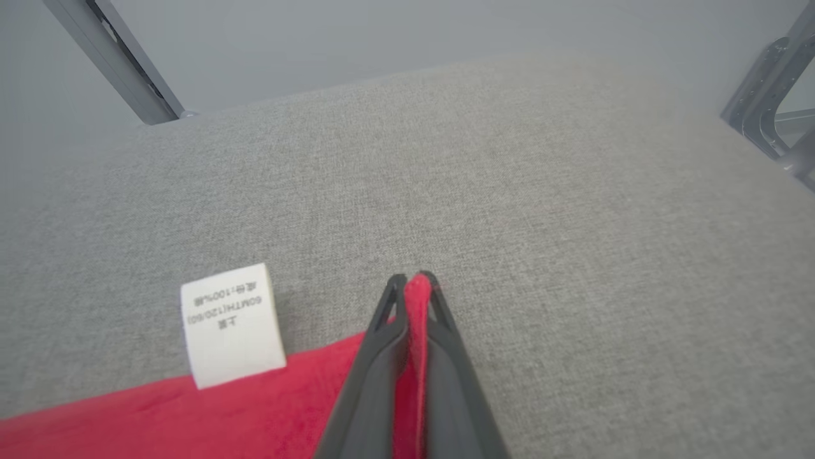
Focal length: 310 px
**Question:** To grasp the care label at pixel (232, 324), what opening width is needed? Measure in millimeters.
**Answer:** 25

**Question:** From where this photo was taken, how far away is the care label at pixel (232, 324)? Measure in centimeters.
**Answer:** 8.9

